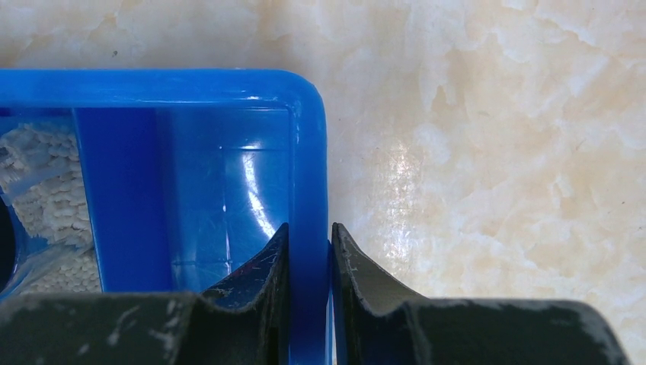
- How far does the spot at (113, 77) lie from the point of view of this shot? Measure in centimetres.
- Around 9.7 cm.
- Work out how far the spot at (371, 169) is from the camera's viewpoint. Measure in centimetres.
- Around 18.7 cm.
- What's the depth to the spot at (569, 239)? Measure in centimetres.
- Around 19.6 cm.
